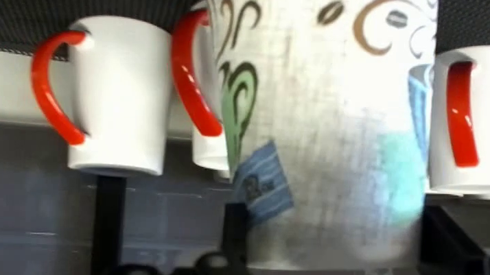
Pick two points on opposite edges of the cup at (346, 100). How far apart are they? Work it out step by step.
Real size ≈ 6.3 cm
Edge pixels: (222, 100), (429, 100)
Size in pixels = 429 − 222 = 207 px
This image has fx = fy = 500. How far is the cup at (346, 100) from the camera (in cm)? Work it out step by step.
Distance from the camera = focal length × real size / size in pixels = 500 × 6.3 / 207 = 15.2 cm
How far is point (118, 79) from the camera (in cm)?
37.5
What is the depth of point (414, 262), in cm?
15.2
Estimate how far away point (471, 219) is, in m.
0.581
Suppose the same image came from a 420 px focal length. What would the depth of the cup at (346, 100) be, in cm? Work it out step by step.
Distance from the camera = focal length × real size / size in pixels = 420 × 6.3 / 207 = 12.8 cm
